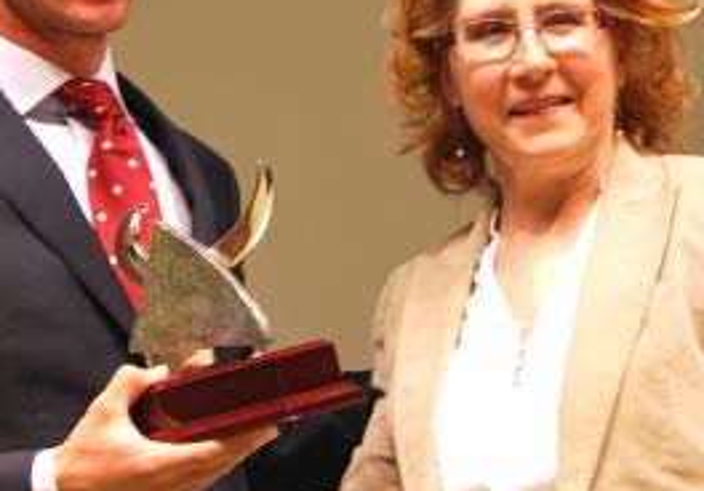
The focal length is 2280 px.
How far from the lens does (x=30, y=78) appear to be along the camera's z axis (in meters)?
2.26

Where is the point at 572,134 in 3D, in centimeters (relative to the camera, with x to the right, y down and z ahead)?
(22, -11, 231)

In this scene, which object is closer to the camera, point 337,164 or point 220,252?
point 220,252

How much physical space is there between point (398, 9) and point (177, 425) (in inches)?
28.7

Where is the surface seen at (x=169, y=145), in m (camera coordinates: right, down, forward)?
(-0.19, -0.10, 2.37)

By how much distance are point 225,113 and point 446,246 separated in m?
2.15

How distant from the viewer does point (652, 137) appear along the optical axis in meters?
2.45

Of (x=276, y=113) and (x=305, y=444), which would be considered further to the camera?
(x=276, y=113)

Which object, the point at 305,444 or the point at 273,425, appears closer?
the point at 273,425

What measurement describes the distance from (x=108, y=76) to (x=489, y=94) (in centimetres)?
39

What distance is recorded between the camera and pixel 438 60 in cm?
248

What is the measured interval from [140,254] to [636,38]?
65 centimetres

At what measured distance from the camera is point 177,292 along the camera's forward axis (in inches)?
78.1

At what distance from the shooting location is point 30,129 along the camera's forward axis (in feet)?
7.23

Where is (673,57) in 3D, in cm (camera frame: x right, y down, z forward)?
(34, -20, 242)

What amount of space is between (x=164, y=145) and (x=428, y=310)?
325 mm

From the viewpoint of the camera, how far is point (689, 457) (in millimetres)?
2140

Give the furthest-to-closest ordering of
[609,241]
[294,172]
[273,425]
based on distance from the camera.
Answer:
[294,172] → [609,241] → [273,425]

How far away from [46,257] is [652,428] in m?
0.59

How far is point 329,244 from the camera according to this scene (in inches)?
180

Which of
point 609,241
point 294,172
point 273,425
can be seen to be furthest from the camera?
point 294,172

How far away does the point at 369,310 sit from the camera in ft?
15.0

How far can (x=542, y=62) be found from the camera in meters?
2.29
